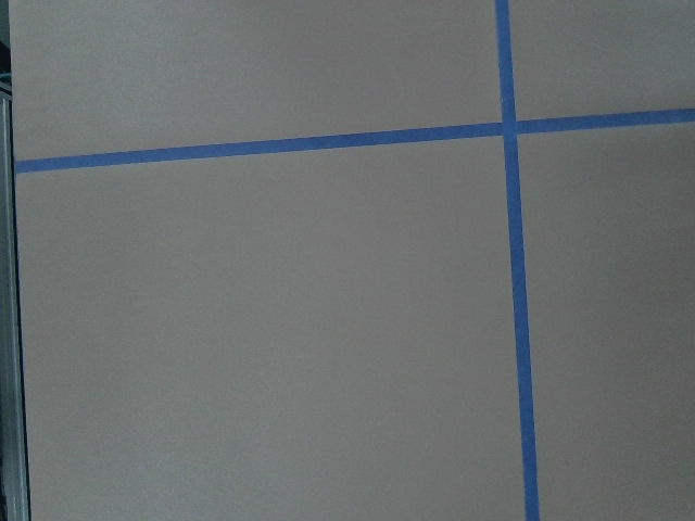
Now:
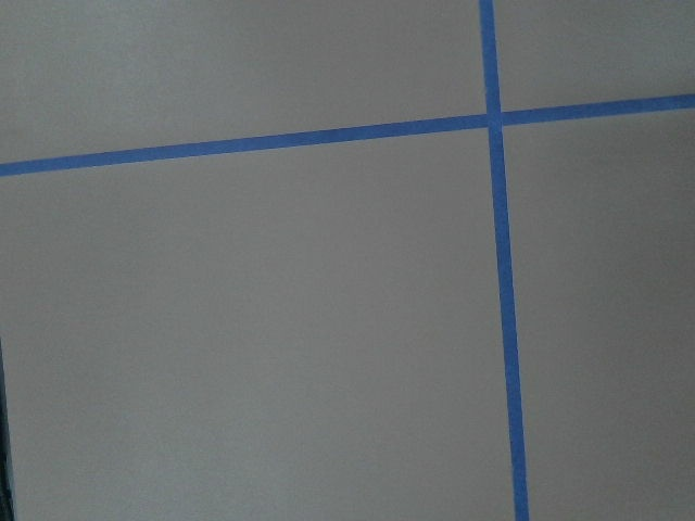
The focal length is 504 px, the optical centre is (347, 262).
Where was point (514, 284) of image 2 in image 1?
[526, 287]
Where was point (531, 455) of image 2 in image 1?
[541, 455]
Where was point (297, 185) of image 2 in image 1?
[317, 186]
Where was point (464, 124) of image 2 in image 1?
[480, 131]
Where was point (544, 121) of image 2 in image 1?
[557, 130]
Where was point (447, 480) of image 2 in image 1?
[459, 478]
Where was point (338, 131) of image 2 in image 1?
[358, 136]
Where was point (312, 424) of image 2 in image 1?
[326, 421]
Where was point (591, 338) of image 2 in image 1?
[601, 340]
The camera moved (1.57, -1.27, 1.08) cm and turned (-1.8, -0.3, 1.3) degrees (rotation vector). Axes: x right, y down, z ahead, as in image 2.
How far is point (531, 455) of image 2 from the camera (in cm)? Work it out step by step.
Same point in image 1: (541, 455)
Lens distortion: small
With the camera's turn undone = (541, 455) rotated by (1.8, 0.3, -1.3) degrees = (546, 433)
Disparity in y = 433 - 455 = -22 px
Pixels from centre = 433 - 262 = 171 px
Depth = (focal length · move down - pixels from centre · move ahead) / disparity = (504 · (-1.27) - 171 · 1.08) / (-22) = (-640.08 - 184.68) / (-22) = -824.76 / (-22) = 37.5 cm
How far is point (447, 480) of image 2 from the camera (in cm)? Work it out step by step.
Same point in image 1: (459, 478)
Lens distortion: small
With the camera's turn undone = (459, 478) rotated by (1.8, 0.3, -1.3) degrees = (465, 457)
Disparity in y = 457 - 480 = -23 px
Pixels from centre = 457 - 262 = 195 px
Depth = (focal length · move down - pixels from centre · move ahead) / disparity = (504 · (-1.27) - 195 · 1.08) / (-23) = (-640.08 - 210.6) / (-23) = -850.68 / (-23) = 37.0 cm
